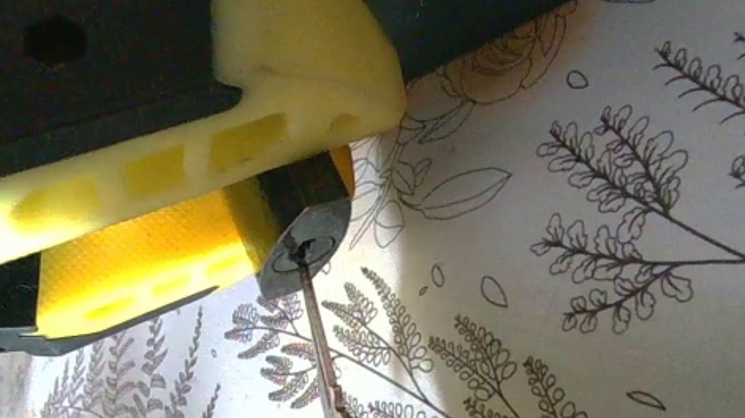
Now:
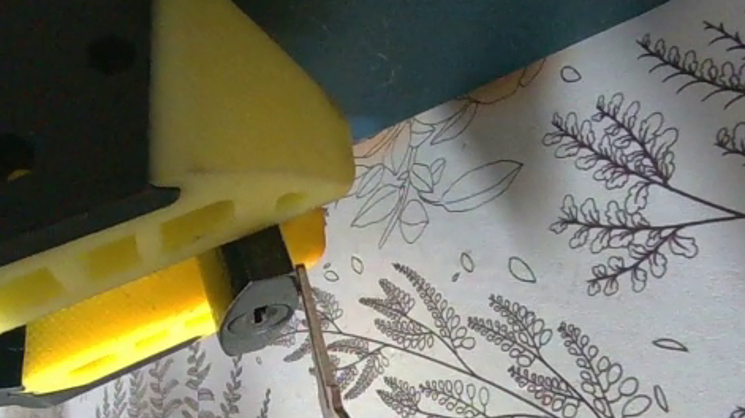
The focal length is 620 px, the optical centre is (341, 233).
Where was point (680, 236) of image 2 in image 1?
[675, 276]
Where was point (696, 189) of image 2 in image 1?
[700, 223]
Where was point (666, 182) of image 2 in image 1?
[667, 212]
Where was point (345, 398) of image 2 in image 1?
[293, 406]
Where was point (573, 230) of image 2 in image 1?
[556, 254]
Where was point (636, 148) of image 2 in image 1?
[638, 169]
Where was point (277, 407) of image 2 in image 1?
[224, 405]
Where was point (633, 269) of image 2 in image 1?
[616, 307]
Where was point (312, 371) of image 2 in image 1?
[263, 372]
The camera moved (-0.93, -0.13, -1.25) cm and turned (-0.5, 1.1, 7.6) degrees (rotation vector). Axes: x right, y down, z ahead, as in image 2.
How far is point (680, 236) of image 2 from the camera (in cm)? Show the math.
Match in image 1: (675, 276)
Lens distortion: small
Corrected for the turn = (675, 276) rotated by (0.5, -1.1, -7.6) degrees = (662, 227)
Disparity in x = 662 − 680 = -18 px
Pixels from centre = 662 − 341 = 321 px
Depth = (focal length × move right − pixels from centre × move ahead) / disparity = (620 × (-0.93) − 321 × (-1.25)) / (-18) = (-576.6 − (-401.25)) / (-18) = -175.35 / (-18) = 9.7 cm
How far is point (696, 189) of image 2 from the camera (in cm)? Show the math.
Match in image 1: (700, 223)
Lens distortion: small
Corrected for the turn = (700, 223) rotated by (0.5, -1.1, -7.6) degrees = (680, 172)
Disparity in y = 172 − 189 = -17 px
Pixels from centre = 172 − 233 = -61 px
Depth = (focal length × move down − pixels from centre × move ahead) / disparity = (620 × (-0.13) − (-61) × (-1.25)) / (-17) = (-80.6 − 76.25) / (-17) = -156.85 / (-17) = 9.2 cm
